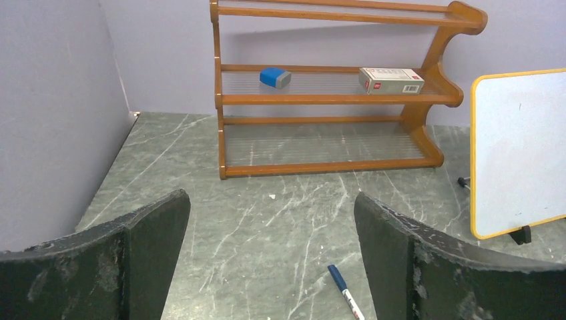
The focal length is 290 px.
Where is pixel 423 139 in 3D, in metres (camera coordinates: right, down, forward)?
(0.341, -0.055, 0.692)

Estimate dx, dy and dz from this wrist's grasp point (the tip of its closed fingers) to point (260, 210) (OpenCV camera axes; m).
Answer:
(-0.033, 0.071, 0.379)

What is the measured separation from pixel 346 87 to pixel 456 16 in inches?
10.07

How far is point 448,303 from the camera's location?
0.211ft

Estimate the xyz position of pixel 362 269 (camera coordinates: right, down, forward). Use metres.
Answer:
(0.128, 0.172, 0.459)

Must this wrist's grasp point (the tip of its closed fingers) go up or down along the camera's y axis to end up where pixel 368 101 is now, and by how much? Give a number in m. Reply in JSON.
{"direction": "up", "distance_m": 0.131}

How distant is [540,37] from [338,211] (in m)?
0.62

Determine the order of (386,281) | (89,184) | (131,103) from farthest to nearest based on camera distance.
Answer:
(131,103) > (89,184) > (386,281)

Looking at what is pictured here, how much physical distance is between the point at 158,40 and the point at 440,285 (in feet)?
2.28

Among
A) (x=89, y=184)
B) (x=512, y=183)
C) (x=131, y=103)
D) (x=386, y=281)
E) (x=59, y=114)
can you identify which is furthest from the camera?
(x=131, y=103)

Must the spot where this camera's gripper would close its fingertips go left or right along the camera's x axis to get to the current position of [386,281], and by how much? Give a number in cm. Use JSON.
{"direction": "right", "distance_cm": 4.3}

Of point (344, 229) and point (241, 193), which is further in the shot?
point (241, 193)

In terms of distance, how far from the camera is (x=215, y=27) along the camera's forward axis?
49.5cm

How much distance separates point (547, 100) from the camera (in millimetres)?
496

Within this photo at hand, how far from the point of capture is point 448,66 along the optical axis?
69.1 cm

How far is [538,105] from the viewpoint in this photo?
0.49 m

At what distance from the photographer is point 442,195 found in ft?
1.97

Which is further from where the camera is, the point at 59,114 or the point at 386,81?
the point at 386,81

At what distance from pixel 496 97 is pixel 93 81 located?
0.72 m

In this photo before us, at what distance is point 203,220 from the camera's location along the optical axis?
1.642 ft

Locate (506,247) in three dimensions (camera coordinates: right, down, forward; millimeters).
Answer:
(406, 154, 515)

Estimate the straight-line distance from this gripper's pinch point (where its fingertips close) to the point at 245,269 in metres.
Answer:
0.33

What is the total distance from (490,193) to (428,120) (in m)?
0.35

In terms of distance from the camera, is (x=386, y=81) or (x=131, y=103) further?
(x=131, y=103)

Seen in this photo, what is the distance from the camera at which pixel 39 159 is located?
1.351 feet

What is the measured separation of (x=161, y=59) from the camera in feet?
2.12

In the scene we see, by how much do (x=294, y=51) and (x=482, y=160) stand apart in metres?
0.43
